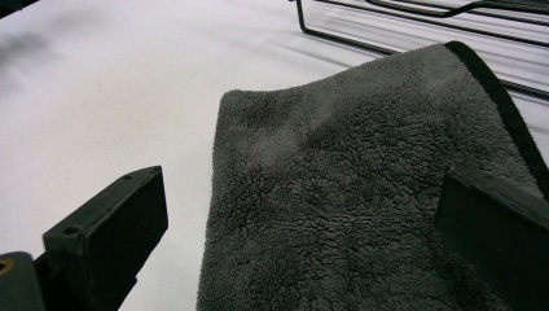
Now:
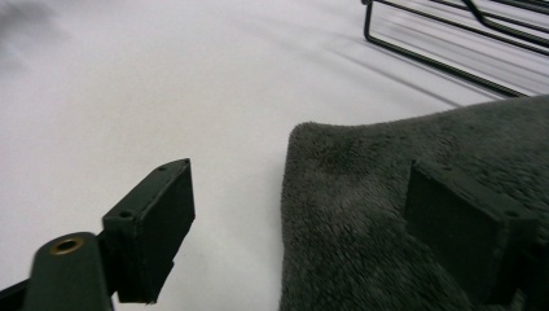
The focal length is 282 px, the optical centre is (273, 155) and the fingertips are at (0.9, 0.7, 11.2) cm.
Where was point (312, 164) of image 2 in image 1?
[234, 120]
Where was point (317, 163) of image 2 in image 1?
[240, 119]
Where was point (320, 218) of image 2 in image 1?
[238, 157]
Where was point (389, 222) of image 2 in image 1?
[291, 155]
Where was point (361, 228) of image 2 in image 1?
[269, 161]
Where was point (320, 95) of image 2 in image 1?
[260, 78]
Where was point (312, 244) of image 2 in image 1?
[229, 175]
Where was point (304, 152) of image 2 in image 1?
[229, 111]
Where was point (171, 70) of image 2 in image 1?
[143, 73]
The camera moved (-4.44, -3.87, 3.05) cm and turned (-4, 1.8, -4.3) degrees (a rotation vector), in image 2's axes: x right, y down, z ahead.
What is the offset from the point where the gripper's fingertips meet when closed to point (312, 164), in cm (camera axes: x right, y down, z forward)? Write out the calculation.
Match in image 1: (234, 120)
Lens distortion: small
With the camera's turn undone = (234, 120) rotated by (4, -1.8, 4.3) degrees = (228, 96)
Parallax in x = 228 - 312 = -84 px
Pixels from centre = 228 - 273 = -45 px
Depth = (focal length * move right - pixels from centre * move ahead) / parallax = (282 * (-4.44) - (-45) * 3.05) / (-84) = (-1252.08 - (-137.25)) / (-84) = -1114.83 / (-84) = 13.3 cm
Right of the camera = (x - centre x) * depth / focal length = (312 - 273) * 13.3 / 282 = 1.8 cm
Down from the camera = (y - centre y) * depth / focal length = (164 - 155) * 13.3 / 282 = 0.4 cm
From the fingertips = (right, down, depth) - fingertips = (1.8, 0.4, 13.3) - (0.9, 0.7, 11.2) = (0.9, -0.3, 2.1) cm
Would closing now pinch that exact spot? no
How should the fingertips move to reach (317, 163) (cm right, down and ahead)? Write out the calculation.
Match in image 1: (240, 119)
Lens distortion: small
With the camera's turn undone = (240, 119) rotated by (4, -1.8, 4.3) degrees = (234, 96)
Parallax in x = 234 - 317 = -83 px
Pixels from centre = 234 - 273 = -39 px
Depth = (focal length * move right - pixels from centre * move ahead) / parallax = (282 * (-4.44) - (-39) * 3.05) / (-83) = (-1252.08 - (-118.95)) / (-83) = -1133.13 / (-83) = 13.7 cm
Right of the camera = (x - centre x) * depth / focal length = (317 - 273) * 13.7 / 282 = 2.1 cm
Down from the camera = (y - centre y) * depth / focal length = (163 - 155) * 13.7 / 282 = 0.4 cm
From the fingertips = (right, down, depth) - fingertips = (2.1, 0.4, 13.7) - (0.9, 0.7, 11.2) = (1.2, -0.3, 2.5) cm
Would closing now pinch that exact spot? no
